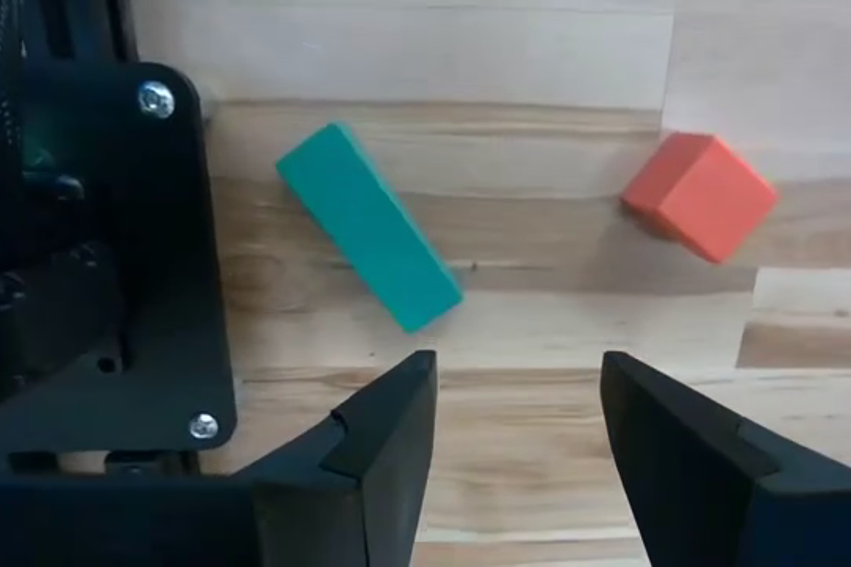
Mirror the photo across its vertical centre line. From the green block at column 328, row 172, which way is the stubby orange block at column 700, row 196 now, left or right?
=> left
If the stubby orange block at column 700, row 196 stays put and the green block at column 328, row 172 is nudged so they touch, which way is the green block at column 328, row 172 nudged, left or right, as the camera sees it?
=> right
